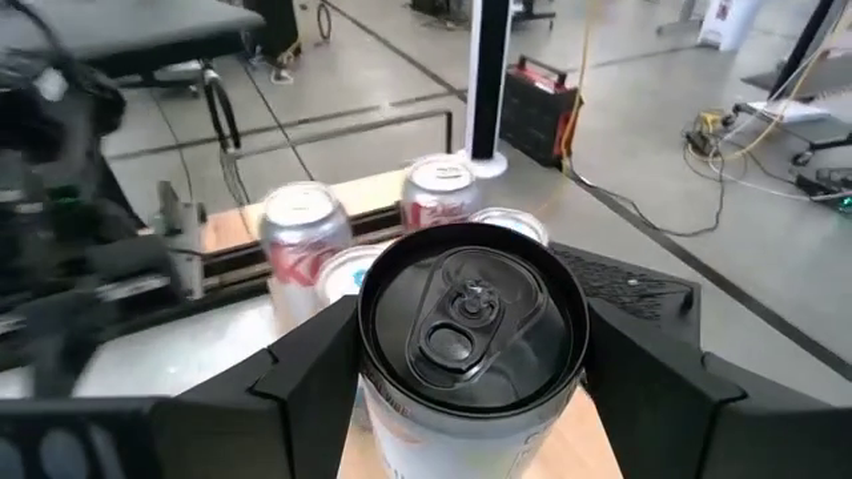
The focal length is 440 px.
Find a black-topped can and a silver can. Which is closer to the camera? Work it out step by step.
Black-topped can: at (474, 314), depth ≈ 9.7 cm
Silver can: at (306, 230), depth ≈ 30.3 cm
Depths: 9.7 < 30.3
Closer: black-topped can
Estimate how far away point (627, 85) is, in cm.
348.7
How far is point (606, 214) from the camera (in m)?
2.13
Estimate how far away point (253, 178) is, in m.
2.40
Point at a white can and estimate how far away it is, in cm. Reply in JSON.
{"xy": [501, 213], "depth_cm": 28.8}
